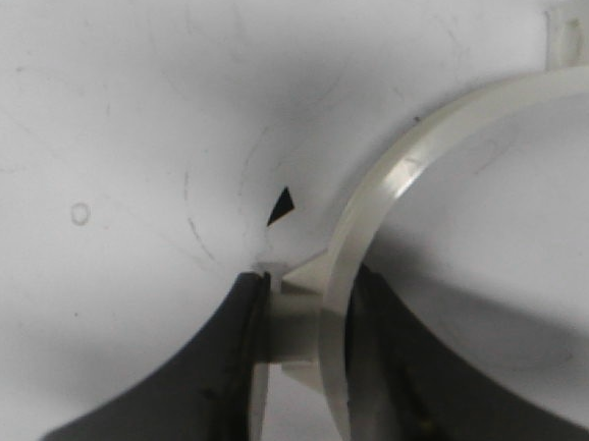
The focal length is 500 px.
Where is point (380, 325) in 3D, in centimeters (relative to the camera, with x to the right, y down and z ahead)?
(1.6, 1.9, 9.4)

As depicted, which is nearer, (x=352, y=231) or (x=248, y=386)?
(x=248, y=386)

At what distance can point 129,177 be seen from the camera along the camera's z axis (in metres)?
0.130

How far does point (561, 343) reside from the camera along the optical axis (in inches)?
5.32

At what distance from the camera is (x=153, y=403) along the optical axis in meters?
0.069

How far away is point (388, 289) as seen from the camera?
0.111 m

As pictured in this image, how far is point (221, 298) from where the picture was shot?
136 millimetres

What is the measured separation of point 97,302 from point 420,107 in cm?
9.9

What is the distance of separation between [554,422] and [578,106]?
88mm

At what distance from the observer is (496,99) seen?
109 millimetres

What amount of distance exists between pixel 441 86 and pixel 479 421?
85 mm

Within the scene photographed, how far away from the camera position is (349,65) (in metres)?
0.123

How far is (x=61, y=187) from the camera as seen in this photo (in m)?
0.131

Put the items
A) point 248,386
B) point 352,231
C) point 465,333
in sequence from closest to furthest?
point 248,386
point 352,231
point 465,333

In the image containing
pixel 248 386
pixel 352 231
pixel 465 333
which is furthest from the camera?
pixel 465 333

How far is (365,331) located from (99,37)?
0.095 meters

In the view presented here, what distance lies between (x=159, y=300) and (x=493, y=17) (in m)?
0.112

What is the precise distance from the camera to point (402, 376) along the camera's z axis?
77 millimetres

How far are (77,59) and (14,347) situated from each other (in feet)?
0.259

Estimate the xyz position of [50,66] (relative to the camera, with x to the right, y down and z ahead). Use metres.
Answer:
(-0.061, -0.038, 0.125)

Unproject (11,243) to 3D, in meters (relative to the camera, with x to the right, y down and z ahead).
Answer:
(-0.074, 0.006, 0.134)

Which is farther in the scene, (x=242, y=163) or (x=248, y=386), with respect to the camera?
(x=242, y=163)

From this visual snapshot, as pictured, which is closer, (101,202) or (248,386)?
(248,386)
